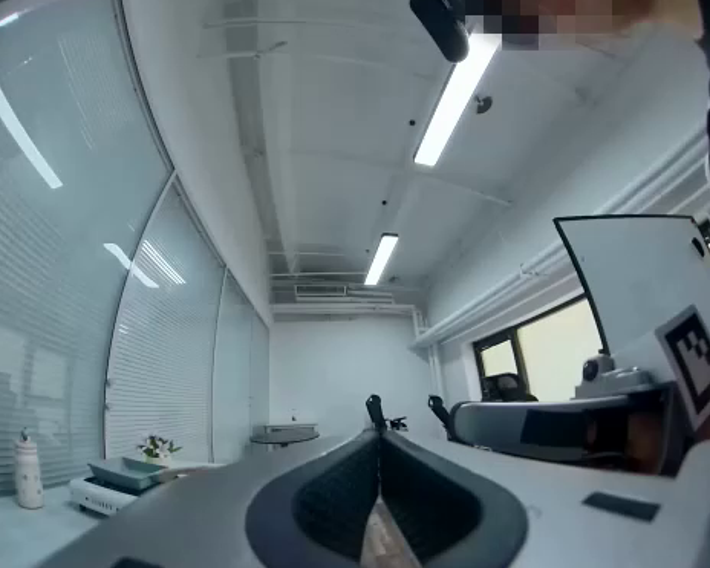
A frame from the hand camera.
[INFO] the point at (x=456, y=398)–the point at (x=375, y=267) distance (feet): 8.9
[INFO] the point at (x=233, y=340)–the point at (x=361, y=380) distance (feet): 8.2
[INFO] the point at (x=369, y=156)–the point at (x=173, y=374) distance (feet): 8.7
